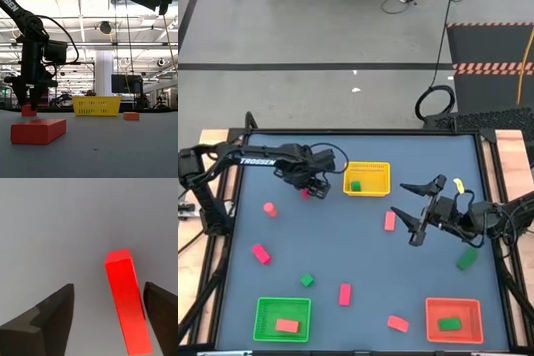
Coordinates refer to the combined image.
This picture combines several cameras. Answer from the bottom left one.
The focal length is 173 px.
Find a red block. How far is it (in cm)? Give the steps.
Position in the image: (126, 299)
Endpoints: (115, 306), (140, 300)
Apparent size = √((140 - 115)² + (306 - 300)²) = 26 px
Actual size ≈ 1.5 cm
Distance from the camera = focal length × actual size / apparent size = 173 × 1.5 / 26 = 10.0 cm
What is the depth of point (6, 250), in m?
0.150
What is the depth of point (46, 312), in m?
0.069
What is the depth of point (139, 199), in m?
0.125
